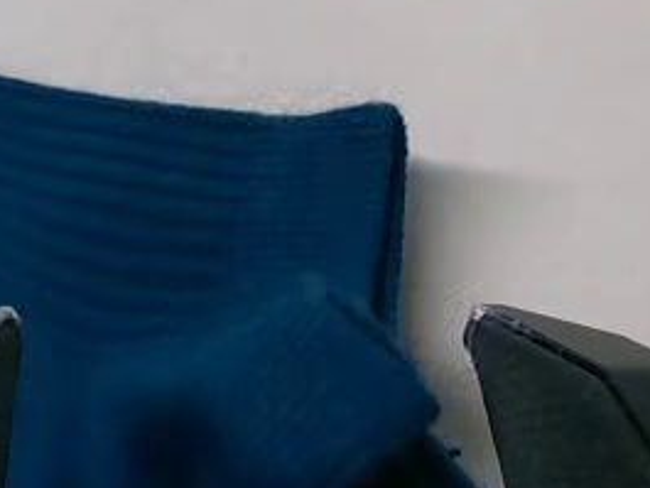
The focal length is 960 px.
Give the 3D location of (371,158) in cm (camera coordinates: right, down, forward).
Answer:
(0.6, -1.2, 13.8)

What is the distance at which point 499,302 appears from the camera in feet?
0.41

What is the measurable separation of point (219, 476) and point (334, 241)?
0.04 m

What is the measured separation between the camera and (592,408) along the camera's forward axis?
0.267ft

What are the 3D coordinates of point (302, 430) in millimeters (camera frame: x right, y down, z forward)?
(-3, 21, 111)

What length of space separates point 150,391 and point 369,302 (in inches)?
1.18

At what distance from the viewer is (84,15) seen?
179 millimetres

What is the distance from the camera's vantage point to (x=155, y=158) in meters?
0.15

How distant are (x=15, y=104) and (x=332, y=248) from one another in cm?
7.1

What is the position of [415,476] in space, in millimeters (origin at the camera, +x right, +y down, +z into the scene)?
(10, 26, 108)

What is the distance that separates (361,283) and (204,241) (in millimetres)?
25

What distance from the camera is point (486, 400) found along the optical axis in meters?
0.11

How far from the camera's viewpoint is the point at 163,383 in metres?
0.12

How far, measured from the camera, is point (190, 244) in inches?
5.41

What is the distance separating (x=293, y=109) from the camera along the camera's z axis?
0.15 metres

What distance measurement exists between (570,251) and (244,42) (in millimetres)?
67

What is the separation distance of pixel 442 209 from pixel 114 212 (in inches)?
1.91

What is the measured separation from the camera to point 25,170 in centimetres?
15.6
